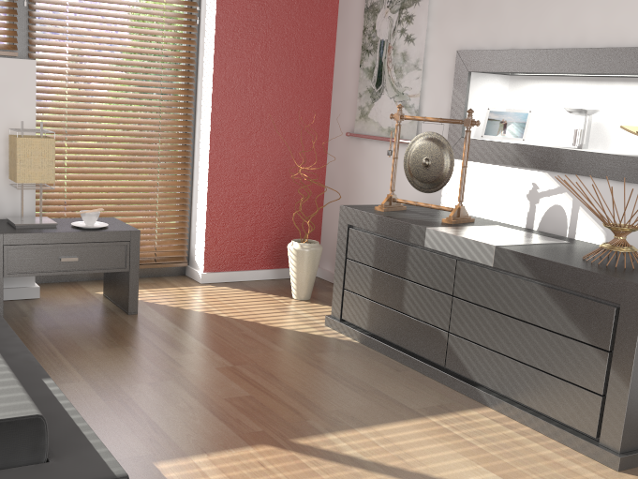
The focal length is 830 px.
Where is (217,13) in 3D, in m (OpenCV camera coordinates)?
(-0.56, -1.24, 4.59)

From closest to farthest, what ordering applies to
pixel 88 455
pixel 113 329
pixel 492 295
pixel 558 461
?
1. pixel 88 455
2. pixel 558 461
3. pixel 492 295
4. pixel 113 329

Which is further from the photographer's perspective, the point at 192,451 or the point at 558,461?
the point at 558,461

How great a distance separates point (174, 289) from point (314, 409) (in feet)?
6.04

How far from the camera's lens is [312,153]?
5078 mm

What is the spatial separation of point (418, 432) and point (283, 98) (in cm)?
257

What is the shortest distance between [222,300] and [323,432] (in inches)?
70.0

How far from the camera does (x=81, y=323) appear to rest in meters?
3.82

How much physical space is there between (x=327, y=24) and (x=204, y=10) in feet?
2.44

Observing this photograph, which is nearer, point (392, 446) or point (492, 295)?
point (392, 446)

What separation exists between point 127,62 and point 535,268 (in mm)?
2620

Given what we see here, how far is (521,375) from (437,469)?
2.07 ft

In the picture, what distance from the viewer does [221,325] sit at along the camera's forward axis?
399 centimetres

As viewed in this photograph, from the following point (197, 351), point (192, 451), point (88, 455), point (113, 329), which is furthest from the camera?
point (113, 329)

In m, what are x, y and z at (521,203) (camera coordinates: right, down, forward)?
(0.91, -0.16, 3.81)

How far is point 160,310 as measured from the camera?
164 inches

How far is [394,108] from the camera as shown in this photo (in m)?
4.53

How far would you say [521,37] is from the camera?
3.79 meters

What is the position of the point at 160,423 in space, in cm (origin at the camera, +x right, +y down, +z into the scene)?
(-54, 62, 276)

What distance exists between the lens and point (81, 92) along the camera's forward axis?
14.6 ft

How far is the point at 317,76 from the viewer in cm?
500

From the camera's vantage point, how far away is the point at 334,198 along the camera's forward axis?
5.08m

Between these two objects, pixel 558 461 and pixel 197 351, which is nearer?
pixel 558 461
